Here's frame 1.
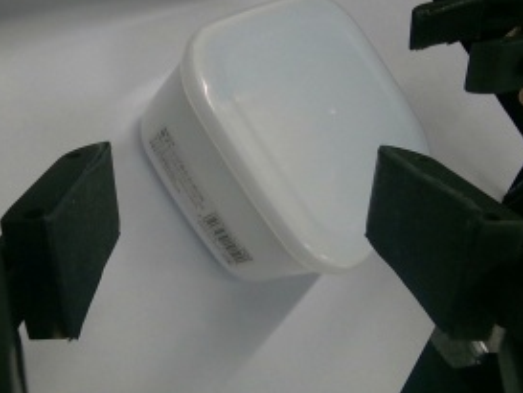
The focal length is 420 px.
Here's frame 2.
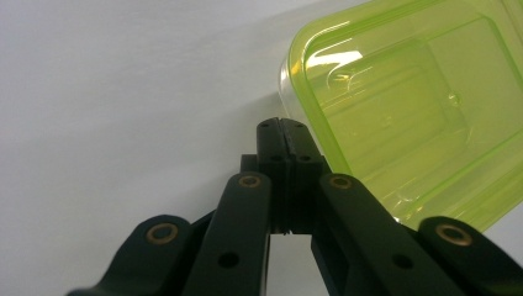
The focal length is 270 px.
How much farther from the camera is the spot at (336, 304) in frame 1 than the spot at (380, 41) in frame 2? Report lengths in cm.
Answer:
6.9 centimeters
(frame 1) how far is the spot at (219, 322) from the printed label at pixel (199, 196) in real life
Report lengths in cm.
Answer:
approximately 6.2 centimeters
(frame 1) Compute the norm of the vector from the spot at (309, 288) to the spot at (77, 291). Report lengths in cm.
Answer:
approximately 17.0 centimeters
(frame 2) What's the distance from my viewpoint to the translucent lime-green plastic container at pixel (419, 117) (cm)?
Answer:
approximately 17.7 centimeters
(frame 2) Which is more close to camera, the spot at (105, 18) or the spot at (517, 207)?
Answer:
the spot at (105, 18)
